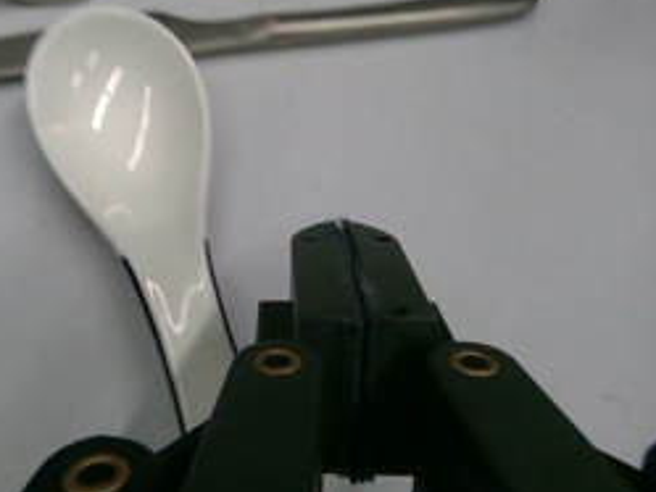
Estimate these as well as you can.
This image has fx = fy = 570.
Input: The knife located at (230, 35) is how far from the camera?
Output: It's 17 centimeters away.
Input: Which is nearer to the camera, would you say: the surface at (225, 251) or the surface at (27, 474)?
Output: The surface at (27, 474) is closer to the camera.
Input: How far would I have to move to get from the knife located at (230, 35) to the spoon located at (117, 117) in a straight line?
Output: I get 5 centimeters.
Input: Range to the spoon located at (117, 117)?
Output: Roughly 14 centimeters.
